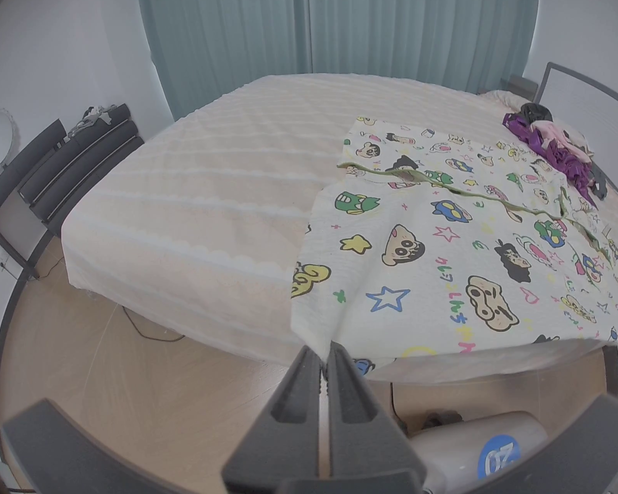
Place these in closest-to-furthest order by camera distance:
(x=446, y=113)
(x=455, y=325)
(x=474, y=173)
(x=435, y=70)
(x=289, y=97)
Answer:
(x=455, y=325) < (x=474, y=173) < (x=446, y=113) < (x=289, y=97) < (x=435, y=70)

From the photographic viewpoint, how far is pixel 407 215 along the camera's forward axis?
0.585ft

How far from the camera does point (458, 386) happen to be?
16.14 inches

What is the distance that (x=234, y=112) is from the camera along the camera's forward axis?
1.811 feet

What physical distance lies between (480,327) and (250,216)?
0.804ft

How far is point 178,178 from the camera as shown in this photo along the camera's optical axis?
0.318 meters

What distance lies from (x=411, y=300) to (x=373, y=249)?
4.5 centimetres

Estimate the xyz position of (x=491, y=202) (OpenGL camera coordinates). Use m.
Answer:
(0.250, 0.061, -0.208)

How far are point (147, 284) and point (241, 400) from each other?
17.20 inches

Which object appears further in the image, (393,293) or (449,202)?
(449,202)

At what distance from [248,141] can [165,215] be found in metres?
0.229

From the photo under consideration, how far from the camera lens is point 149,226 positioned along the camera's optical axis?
0.246 m

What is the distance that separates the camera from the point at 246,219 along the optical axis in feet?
0.770

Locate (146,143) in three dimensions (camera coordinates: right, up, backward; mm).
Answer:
(-542, 336, -511)

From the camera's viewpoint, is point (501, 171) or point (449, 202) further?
point (501, 171)

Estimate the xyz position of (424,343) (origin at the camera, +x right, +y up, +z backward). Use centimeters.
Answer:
(6.4, -5.4, -9.5)

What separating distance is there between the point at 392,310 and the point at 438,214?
0.133 meters

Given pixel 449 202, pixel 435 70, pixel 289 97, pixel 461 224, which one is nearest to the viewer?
pixel 461 224

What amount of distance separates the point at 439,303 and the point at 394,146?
0.321 m

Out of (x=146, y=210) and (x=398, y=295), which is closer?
(x=398, y=295)

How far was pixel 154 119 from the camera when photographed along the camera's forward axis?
152.2 cm

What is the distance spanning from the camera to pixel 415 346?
0.311 ft

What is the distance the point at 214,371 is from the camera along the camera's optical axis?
0.508 meters
